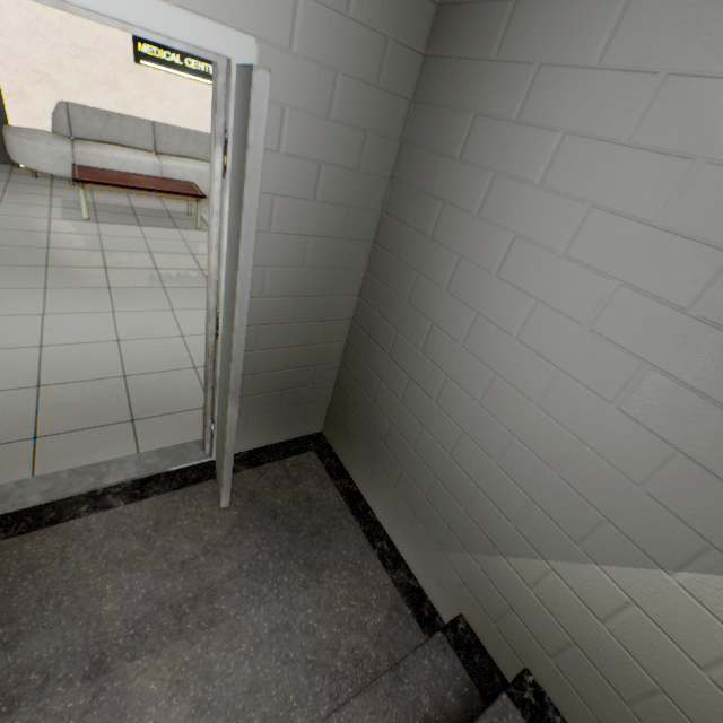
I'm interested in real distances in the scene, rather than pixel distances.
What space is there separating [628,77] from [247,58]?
1206mm

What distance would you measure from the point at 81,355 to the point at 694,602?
3704mm

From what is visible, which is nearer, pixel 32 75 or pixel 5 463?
pixel 5 463

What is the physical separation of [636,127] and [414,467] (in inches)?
64.4

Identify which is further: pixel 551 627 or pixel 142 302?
pixel 142 302

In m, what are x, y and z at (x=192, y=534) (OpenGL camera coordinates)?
(-0.91, -0.94, -1.96)

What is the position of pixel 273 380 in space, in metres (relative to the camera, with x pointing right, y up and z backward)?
(-0.54, -0.12, -2.24)

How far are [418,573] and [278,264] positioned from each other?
1.85m

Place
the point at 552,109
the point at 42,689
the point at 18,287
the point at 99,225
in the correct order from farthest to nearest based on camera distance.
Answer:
the point at 99,225
the point at 18,287
the point at 42,689
the point at 552,109

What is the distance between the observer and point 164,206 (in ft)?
20.5

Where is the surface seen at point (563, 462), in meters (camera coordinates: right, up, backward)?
(0.72, -0.36, -1.30)

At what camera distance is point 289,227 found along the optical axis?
1719 mm

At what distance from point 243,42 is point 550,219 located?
1.21 m

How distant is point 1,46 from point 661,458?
8827 millimetres

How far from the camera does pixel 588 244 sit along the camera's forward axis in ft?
3.76

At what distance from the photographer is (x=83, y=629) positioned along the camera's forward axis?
1.53m

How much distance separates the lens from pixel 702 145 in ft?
2.99

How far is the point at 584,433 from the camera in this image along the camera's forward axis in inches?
48.2

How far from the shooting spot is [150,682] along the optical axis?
1452mm

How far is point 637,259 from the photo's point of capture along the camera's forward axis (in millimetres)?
1047

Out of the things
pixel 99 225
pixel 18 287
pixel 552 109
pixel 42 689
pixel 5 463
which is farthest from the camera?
pixel 99 225

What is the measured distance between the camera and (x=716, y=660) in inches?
39.7
